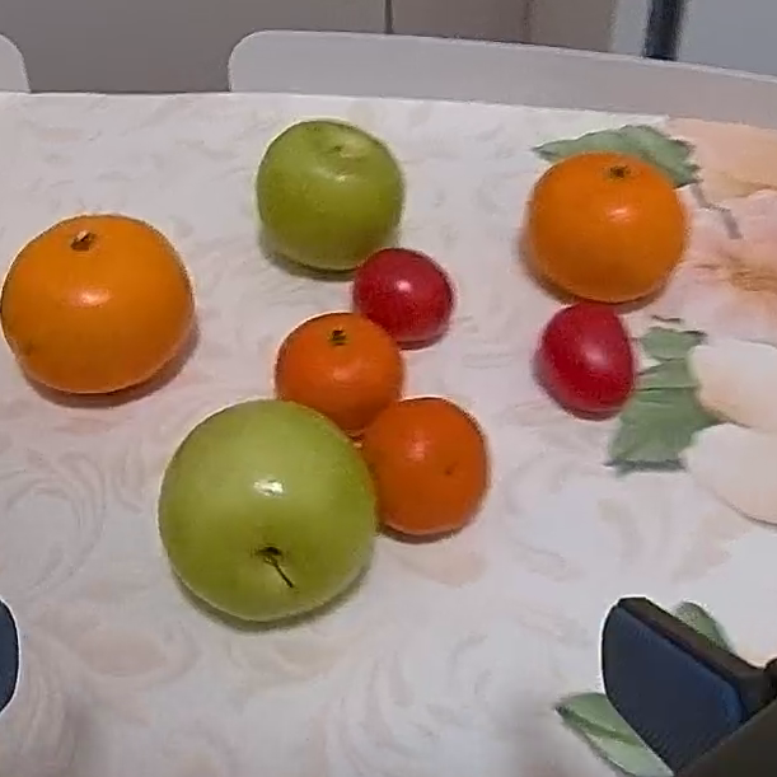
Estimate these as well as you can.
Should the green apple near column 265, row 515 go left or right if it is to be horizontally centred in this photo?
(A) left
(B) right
B
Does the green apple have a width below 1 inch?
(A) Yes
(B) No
B
